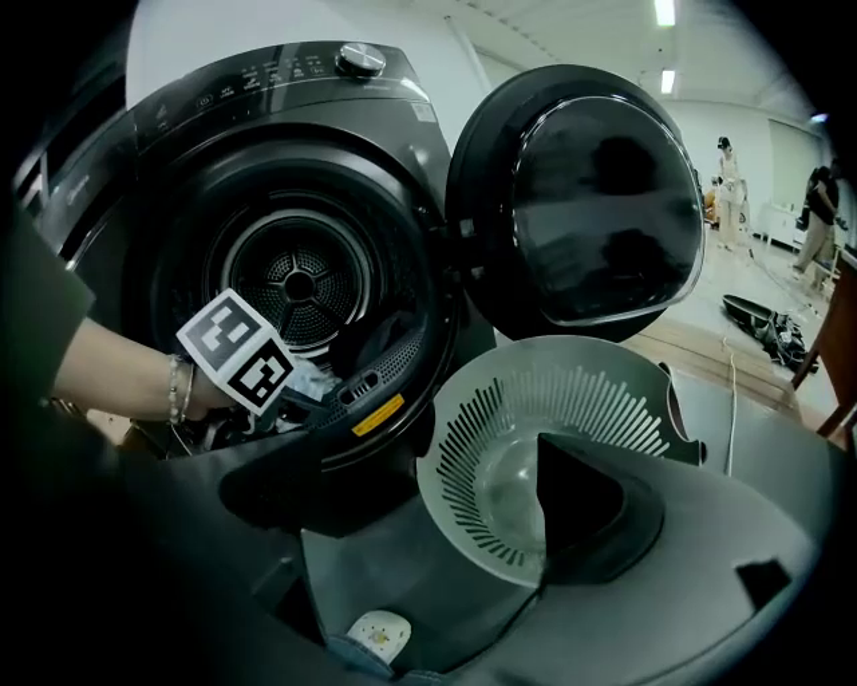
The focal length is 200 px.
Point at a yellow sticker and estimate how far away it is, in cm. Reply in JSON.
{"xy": [378, 416], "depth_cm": 32.2}
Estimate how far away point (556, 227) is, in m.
0.201
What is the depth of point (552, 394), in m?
0.369
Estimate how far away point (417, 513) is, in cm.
39.1
